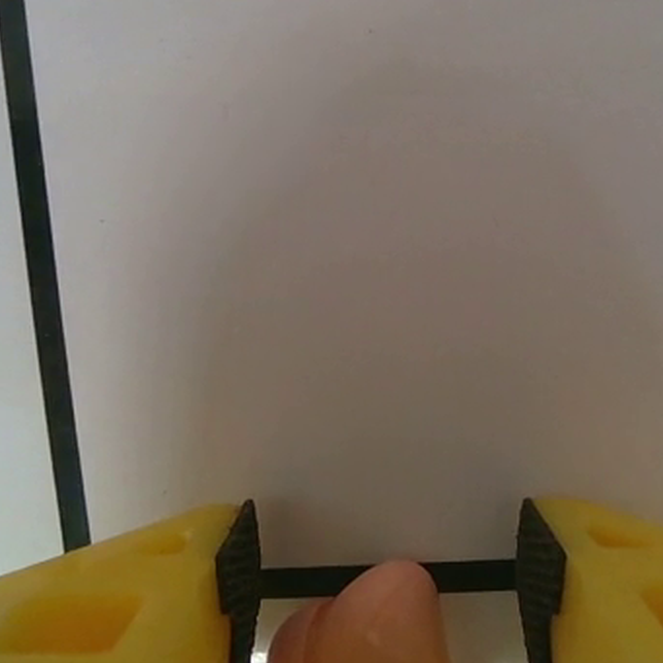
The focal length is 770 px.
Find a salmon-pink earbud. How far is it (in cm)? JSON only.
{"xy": [360, 650], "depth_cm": 8.5}
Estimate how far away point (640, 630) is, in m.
0.060
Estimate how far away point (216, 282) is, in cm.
9.5
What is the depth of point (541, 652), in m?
0.085
